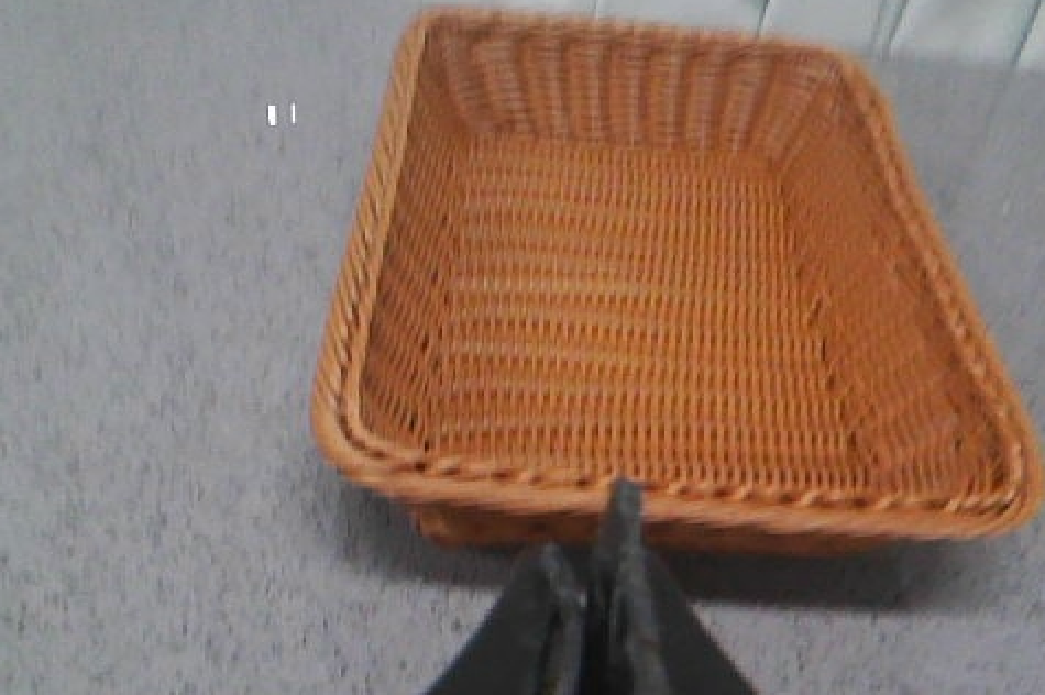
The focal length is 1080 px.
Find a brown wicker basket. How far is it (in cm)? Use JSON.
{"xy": [650, 256], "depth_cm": 51.8}
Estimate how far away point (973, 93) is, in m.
0.731
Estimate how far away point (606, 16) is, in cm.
73.2
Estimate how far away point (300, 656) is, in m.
0.350
